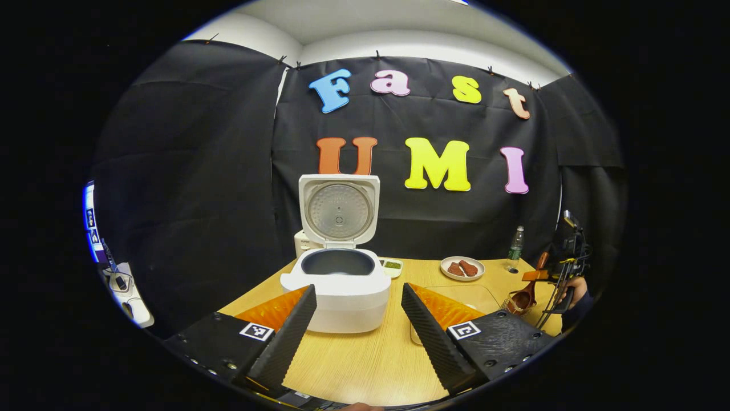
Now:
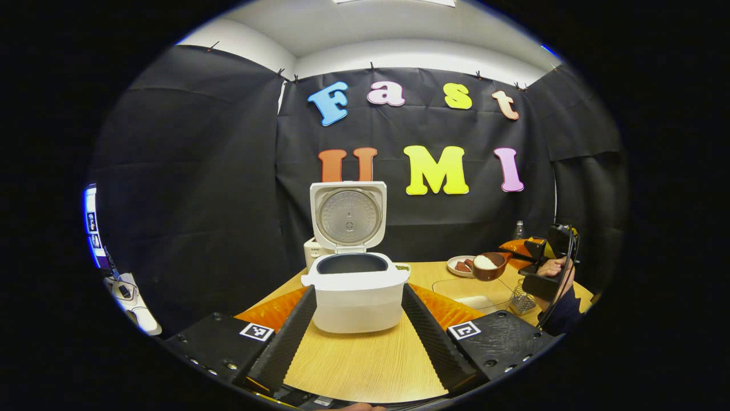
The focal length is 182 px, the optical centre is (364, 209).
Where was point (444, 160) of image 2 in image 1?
[447, 154]
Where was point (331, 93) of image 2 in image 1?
[333, 81]
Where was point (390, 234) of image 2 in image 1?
[385, 229]
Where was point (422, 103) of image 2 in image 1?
[428, 94]
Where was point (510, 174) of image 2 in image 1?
[515, 175]
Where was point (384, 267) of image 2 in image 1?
[371, 266]
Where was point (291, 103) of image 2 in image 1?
[292, 90]
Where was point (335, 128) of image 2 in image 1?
[335, 116]
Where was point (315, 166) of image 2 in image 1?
[313, 154]
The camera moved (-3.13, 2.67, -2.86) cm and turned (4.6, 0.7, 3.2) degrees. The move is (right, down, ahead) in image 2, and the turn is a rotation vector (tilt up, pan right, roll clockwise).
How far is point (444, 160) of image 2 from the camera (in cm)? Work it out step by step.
Same point in image 1: (447, 154)
Lens distortion: too large to triangulate
Depth ≈ 86.3 cm
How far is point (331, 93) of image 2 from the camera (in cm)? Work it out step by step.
Same point in image 1: (333, 81)
Lens distortion: too large to triangulate
Depth ≈ 91.9 cm
